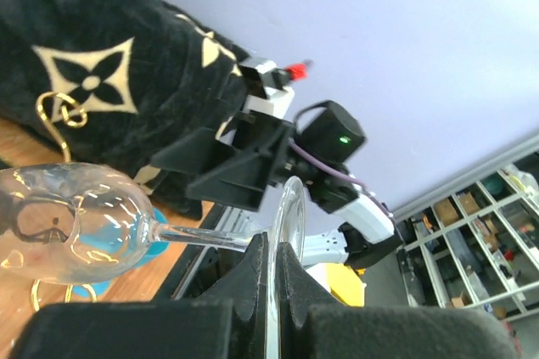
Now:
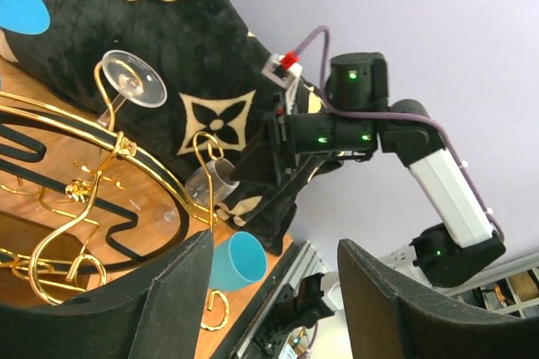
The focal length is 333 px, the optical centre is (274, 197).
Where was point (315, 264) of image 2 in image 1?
[242, 221]
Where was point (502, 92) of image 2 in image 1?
[405, 27]
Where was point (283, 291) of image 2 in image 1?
[208, 254]
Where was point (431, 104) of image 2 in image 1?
[338, 45]
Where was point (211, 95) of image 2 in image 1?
[76, 46]
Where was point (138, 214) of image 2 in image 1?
hidden
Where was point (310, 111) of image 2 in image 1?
[205, 60]
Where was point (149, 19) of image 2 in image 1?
out of view
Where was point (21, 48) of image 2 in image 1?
out of view
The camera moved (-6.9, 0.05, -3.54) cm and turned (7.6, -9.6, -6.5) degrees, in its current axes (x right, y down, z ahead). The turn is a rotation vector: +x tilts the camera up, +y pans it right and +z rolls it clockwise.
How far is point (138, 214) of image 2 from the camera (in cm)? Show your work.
Same point in image 1: hidden, so can't triangulate
Depth by eye ≈ 60.6 cm
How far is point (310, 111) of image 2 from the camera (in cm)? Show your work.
Same point in image 1: (205, 60)
Lens distortion: small
Corrected for the turn = (205, 60) rotated by (-7.6, 9.6, 6.5) degrees = (276, 108)
Shift in x = 276 − 310 = -34 px
Pixels from centre = 276 − 274 = 2 px
Depth = (focal length × move right − pixels from centre × move ahead) ÷ shift = (333 × (-6.9) − 2 × (-3.54)) ÷ (-34) = (-2297.7 − (-7.08)) ÷ (-34) = -2290.62 ÷ (-34) = 67.4 cm
